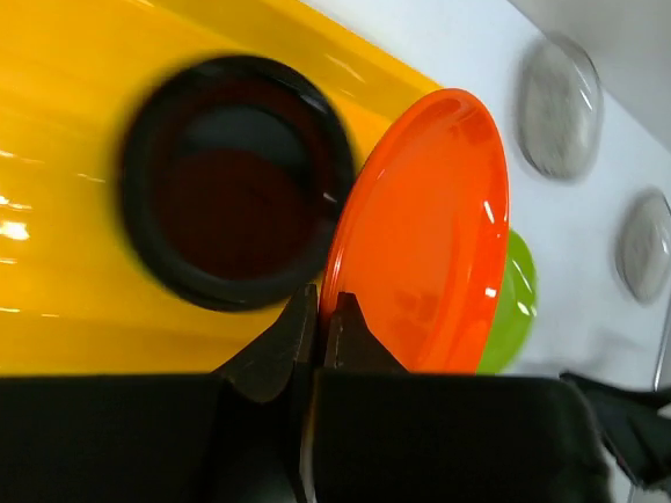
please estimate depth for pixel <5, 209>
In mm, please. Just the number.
232
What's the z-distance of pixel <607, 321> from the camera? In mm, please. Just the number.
584
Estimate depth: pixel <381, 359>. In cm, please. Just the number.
8.7
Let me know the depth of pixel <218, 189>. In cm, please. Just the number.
26.7
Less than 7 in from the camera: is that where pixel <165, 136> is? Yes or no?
no
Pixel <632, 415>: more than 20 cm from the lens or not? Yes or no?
yes
